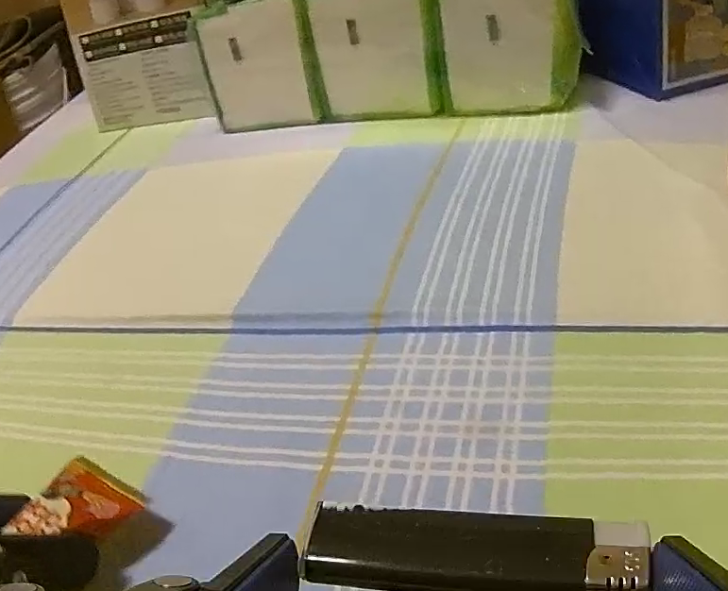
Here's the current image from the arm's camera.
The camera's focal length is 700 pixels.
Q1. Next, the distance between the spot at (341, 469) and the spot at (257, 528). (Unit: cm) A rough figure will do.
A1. 4 cm

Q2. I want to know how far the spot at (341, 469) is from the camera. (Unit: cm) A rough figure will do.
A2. 24 cm

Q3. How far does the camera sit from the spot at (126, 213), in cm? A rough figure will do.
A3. 44 cm

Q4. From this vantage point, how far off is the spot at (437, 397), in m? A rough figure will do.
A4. 0.26 m

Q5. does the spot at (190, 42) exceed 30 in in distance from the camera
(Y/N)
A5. N

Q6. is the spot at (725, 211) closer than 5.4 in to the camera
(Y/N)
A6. N

